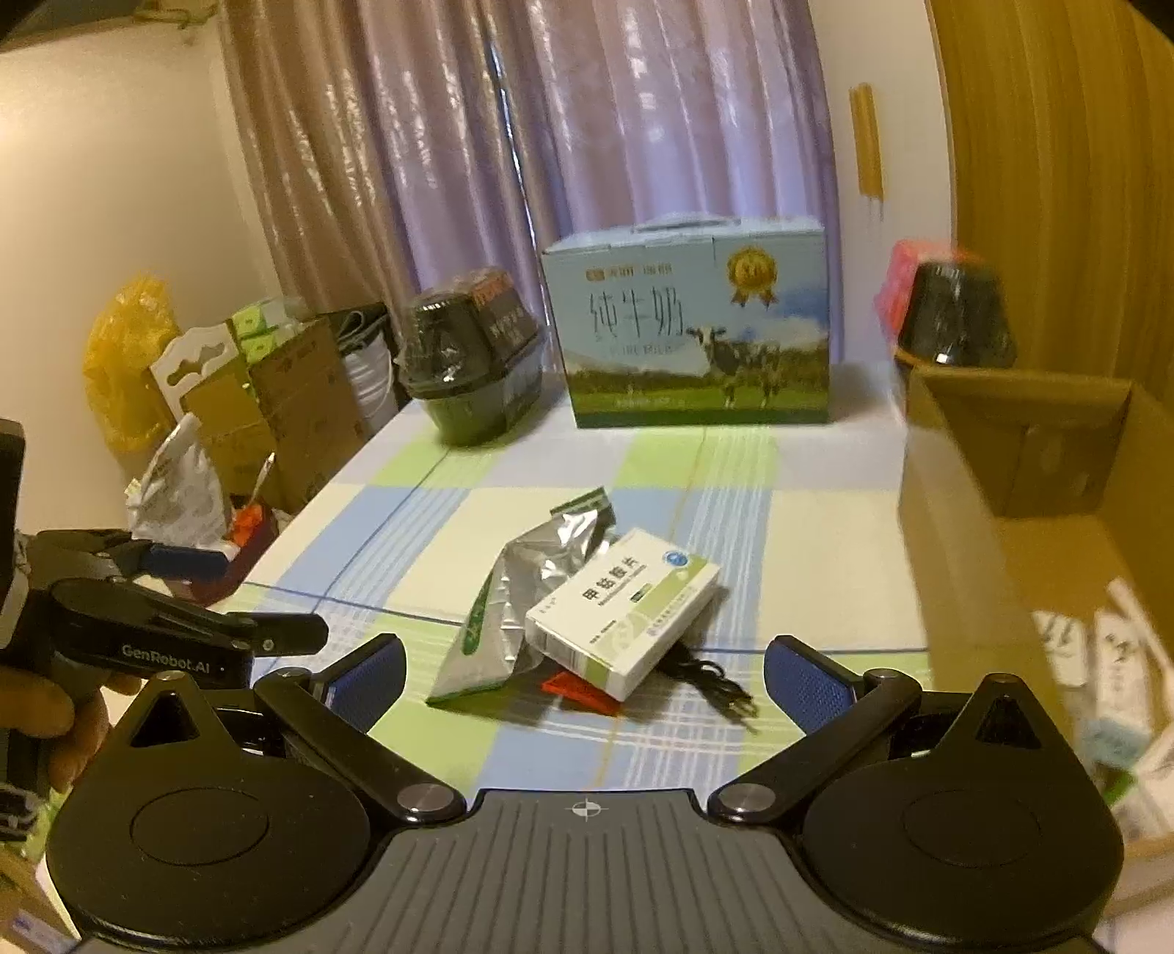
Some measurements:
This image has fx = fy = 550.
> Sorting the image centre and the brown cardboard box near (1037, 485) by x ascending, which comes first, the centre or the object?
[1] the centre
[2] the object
1
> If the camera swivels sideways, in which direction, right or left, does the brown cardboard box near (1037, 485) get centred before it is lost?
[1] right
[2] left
1
